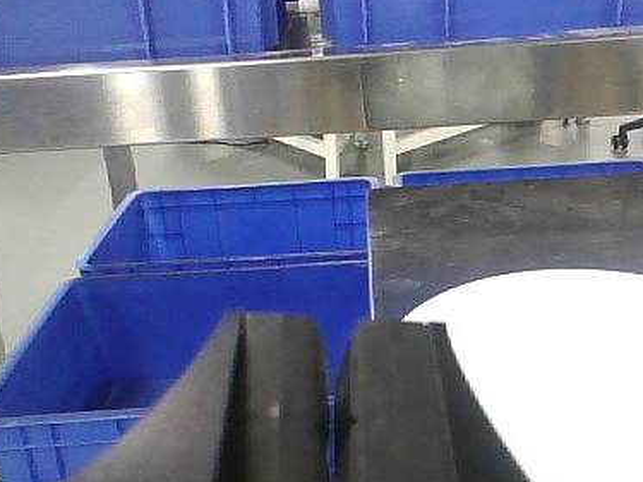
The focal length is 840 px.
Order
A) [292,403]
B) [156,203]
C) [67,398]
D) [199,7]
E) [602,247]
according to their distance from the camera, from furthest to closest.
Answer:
[156,203] > [67,398] > [199,7] > [602,247] > [292,403]

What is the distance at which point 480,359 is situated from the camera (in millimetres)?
413

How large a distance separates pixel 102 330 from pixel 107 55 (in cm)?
61.8

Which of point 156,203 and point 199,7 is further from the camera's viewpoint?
point 156,203

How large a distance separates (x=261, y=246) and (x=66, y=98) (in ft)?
3.051

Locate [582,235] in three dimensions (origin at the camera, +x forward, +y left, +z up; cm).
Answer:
(54.2, -16.6, 0.4)

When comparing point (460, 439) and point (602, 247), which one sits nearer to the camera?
point (460, 439)

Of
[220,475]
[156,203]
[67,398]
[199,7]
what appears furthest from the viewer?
[156,203]

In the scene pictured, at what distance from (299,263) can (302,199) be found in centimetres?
36.6

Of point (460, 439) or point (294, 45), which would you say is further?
point (294, 45)

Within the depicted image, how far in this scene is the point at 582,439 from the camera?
1.166 ft

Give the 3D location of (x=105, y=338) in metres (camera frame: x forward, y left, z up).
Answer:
(1.216, 0.308, -0.139)

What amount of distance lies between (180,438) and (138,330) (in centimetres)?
115.5

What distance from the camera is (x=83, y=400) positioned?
1152mm

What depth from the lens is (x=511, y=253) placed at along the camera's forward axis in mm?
527

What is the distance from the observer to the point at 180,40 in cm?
67.2

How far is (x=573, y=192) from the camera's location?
60.8 cm

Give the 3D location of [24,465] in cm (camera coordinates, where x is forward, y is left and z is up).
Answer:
(87.7, 30.1, -22.8)

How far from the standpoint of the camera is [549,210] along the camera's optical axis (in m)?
0.582

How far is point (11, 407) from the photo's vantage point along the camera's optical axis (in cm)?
96.1

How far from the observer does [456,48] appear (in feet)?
2.025

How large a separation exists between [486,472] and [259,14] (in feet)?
2.046

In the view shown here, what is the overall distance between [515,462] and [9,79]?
2.019 feet
